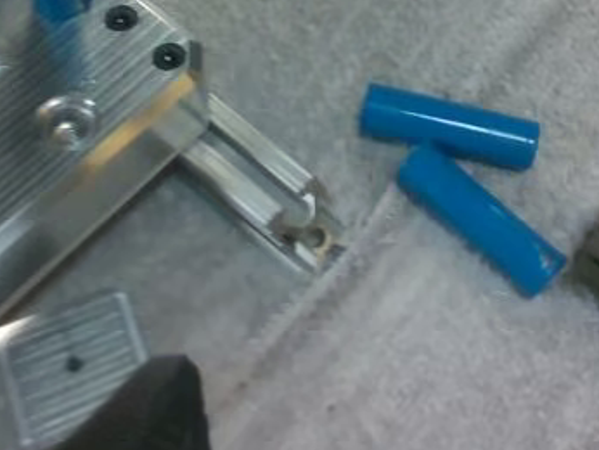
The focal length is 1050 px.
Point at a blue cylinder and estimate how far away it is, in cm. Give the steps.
Position in the image: (431, 177)
Endpoints: (409, 157), (550, 280)
Span in pixels = √((550 - 409)² + (280 - 157)²) = 187 px
Actual span ≈ 6.4 cm
Depth = focal length × actual span / span in pixels = 1050 × 6.4 / 187 = 35.9 cm
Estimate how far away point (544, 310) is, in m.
0.36
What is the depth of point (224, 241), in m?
0.36
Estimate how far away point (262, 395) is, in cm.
33.7
